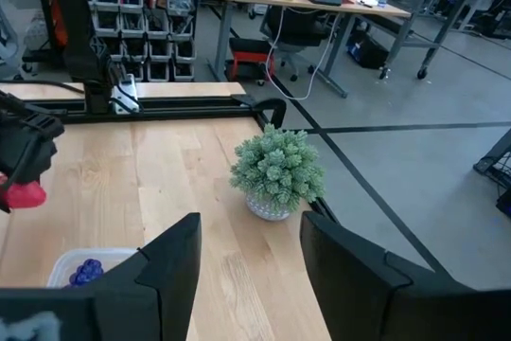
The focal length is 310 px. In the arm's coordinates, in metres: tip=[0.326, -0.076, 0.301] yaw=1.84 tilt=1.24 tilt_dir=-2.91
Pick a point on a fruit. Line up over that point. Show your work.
Fruit: pixel (24, 193)
Where the gripper would land: below the image
Offset right in the image ≈ -0.231 m
Offset up in the image ≈ 0.199 m
Image right, in the arm's axes = (cos(yaw), sin(yaw)) = (cos(1.84), sin(1.84)) = (-0.266, 0.964)
Image up, in the arm's axes = (-sin(yaw), cos(yaw)) = (-0.964, -0.266)
Move = offset right × image right + offset up × image up = -0.231 × (-0.266, 0.964) + 0.199 × (-0.964, -0.266) = (-0.130, -0.276) m
Target = tip + move = (0.326, -0.076) + (-0.130, -0.276) = (0.196, -0.352) m
Distance to move = √((-0.130)² + (-0.276)²) = 0.305 m
Lined up already (within 0.02 m)? 0.305 ≥ 0.02, so no
